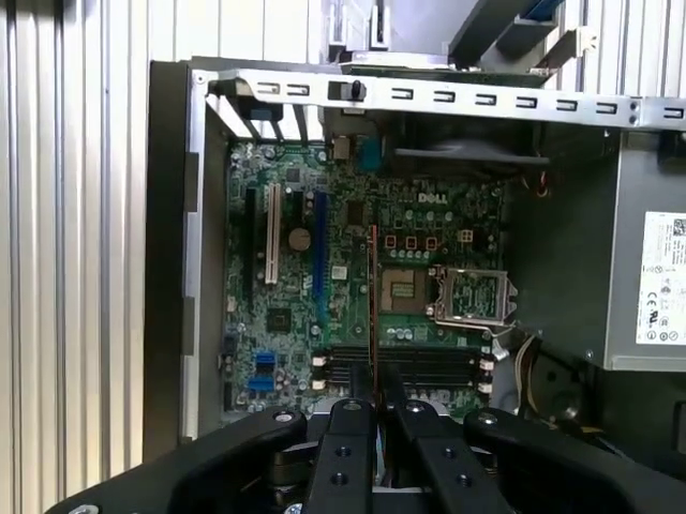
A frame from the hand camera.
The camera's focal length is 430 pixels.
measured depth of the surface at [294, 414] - 11.1 cm
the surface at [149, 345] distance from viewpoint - 22.3 cm
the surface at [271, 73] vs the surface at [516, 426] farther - the surface at [271, 73]
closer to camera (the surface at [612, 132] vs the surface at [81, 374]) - the surface at [612, 132]
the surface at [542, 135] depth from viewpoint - 24.4 cm
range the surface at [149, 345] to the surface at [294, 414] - 14.4 cm
